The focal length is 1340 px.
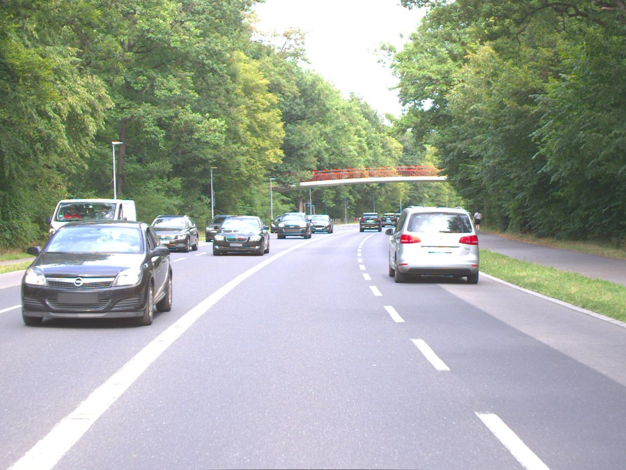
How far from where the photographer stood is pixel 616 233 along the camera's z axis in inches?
2078

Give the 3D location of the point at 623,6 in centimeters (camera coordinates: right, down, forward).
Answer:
(919, -674, 3981)

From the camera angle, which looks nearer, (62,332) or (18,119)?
(62,332)

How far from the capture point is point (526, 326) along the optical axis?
1836cm

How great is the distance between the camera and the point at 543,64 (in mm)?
54649

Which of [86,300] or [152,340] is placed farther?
[86,300]

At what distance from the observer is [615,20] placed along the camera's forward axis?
42941mm

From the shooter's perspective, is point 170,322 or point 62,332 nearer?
point 62,332

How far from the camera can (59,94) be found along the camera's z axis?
163 ft

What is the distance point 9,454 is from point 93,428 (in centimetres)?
102

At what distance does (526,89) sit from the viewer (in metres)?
54.3

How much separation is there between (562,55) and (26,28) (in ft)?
69.9

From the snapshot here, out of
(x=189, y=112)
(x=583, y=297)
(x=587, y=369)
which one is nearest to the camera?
(x=587, y=369)

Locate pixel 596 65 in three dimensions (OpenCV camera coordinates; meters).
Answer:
(9.61, -5.71, 45.50)

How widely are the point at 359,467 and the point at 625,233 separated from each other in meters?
44.9

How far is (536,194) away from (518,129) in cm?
821

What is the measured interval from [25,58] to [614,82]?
21.8 meters

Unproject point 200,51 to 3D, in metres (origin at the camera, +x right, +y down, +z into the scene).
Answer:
(-6.26, -10.17, 74.68)

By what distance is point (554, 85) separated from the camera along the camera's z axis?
5417cm

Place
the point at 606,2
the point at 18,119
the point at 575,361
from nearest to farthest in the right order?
the point at 575,361 < the point at 606,2 < the point at 18,119

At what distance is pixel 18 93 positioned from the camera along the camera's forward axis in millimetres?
56077

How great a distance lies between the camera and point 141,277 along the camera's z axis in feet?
60.8

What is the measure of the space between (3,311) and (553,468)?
14241 mm
